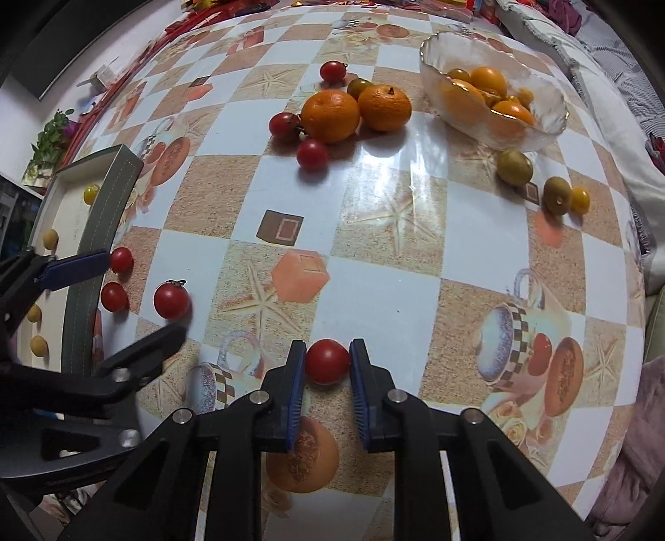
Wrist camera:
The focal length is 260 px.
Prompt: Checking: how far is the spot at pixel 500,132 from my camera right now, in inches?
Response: about 4.3 inches

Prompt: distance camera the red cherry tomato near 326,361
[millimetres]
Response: about 109 millimetres

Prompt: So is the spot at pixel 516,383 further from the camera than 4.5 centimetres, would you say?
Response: yes

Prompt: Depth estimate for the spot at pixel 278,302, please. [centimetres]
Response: about 13.7 centimetres

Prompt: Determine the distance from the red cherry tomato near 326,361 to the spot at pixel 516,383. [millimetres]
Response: about 113 millimetres

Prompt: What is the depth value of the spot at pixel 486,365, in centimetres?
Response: about 11.6 centimetres

